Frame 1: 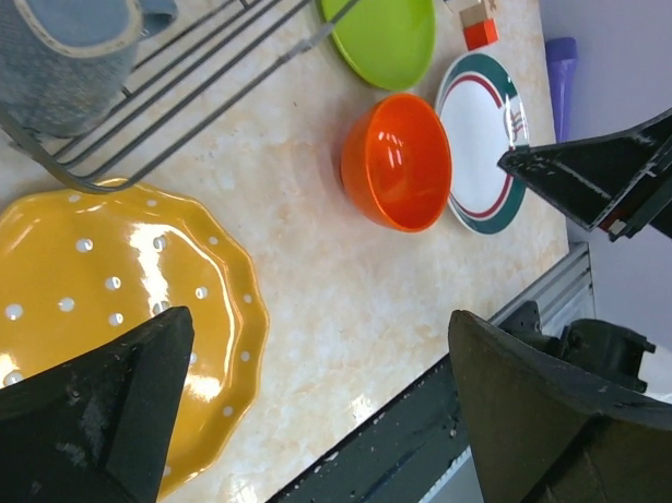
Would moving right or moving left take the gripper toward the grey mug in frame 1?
left
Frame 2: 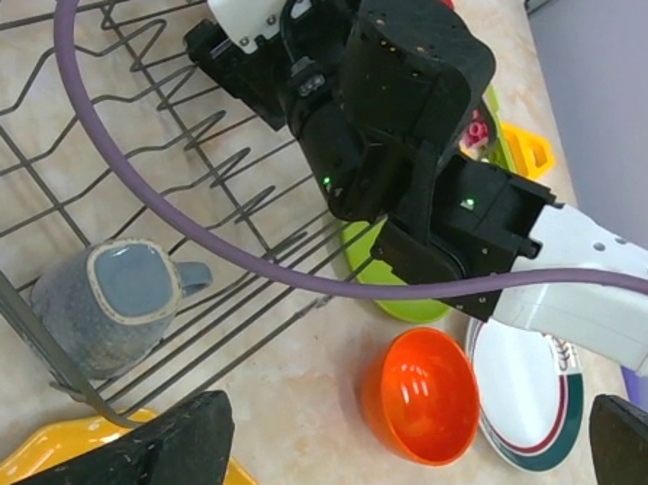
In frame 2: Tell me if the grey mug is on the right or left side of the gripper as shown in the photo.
left
